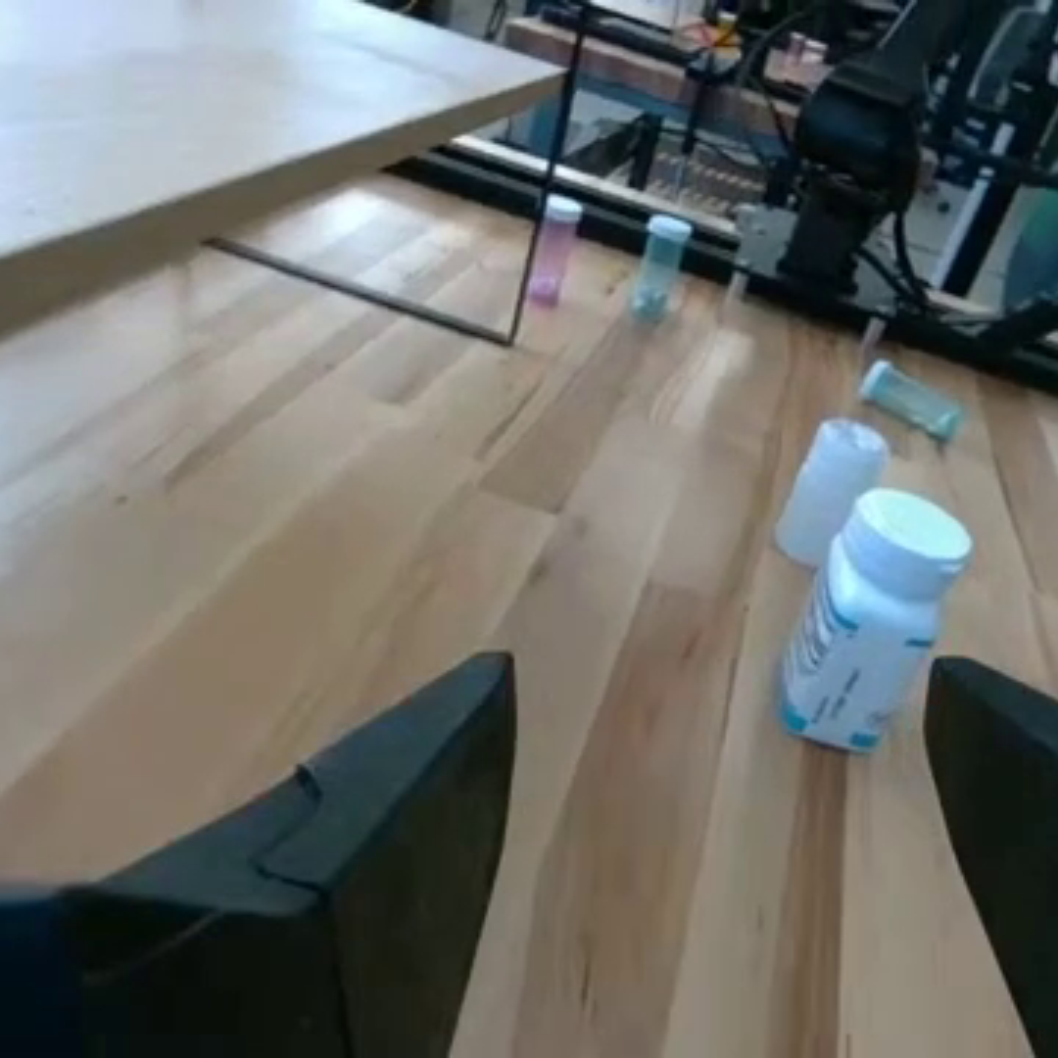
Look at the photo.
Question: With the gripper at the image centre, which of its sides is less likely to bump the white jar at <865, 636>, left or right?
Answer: left

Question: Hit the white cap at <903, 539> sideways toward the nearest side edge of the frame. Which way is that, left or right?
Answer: right

